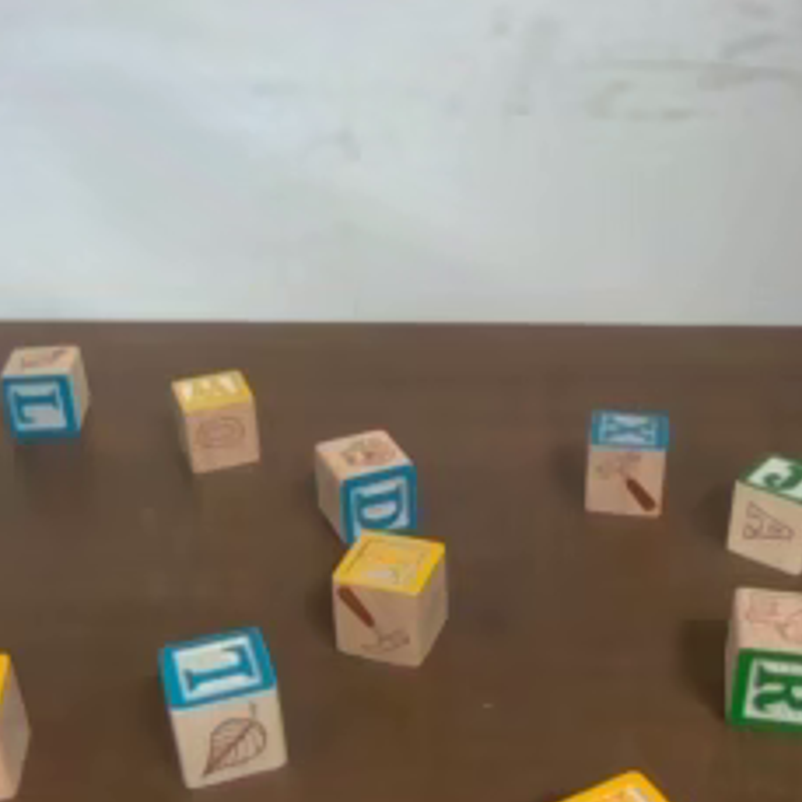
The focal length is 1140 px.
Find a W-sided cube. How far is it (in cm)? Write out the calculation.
Location: (218, 681)
Opposite edges: (210, 640), (240, 776)
Apparent span = sqrt((240 - 210)**2 + (776 - 640)**2) = 139 px
True span ~ 4.1 cm
Depth = focal length * true span / apparent span = 1140 * 4.1 / 139 = 33.6 cm
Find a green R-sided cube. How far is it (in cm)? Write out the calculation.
Location: (779, 674)
Opposite edges: (782, 593), (782, 730)
Apparent span = 730 - 593 = 137 px
True span ~ 4.1 cm
Depth = focal length * true span / apparent span = 1140 * 4.1 / 137 = 34.1 cm
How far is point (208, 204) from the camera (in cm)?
59.5
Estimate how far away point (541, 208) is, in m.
0.587
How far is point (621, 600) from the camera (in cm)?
40.3
